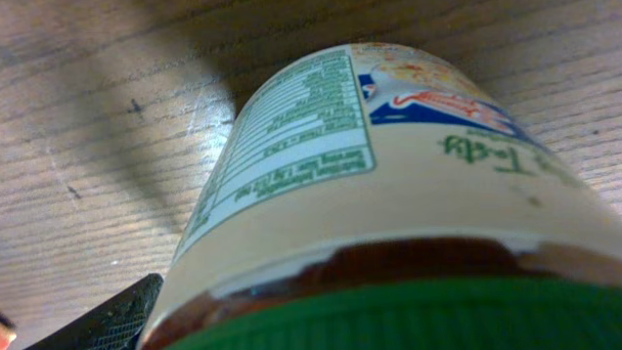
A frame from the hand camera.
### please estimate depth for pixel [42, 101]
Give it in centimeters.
Maybe 8.1 centimeters.

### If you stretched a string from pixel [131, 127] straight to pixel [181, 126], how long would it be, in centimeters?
Around 1.3 centimeters.

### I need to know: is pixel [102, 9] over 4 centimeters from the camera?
Yes.

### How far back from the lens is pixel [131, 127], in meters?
That's 0.085 meters.

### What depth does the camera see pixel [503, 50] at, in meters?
0.073 meters, roughly.

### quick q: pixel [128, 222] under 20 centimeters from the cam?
Yes.

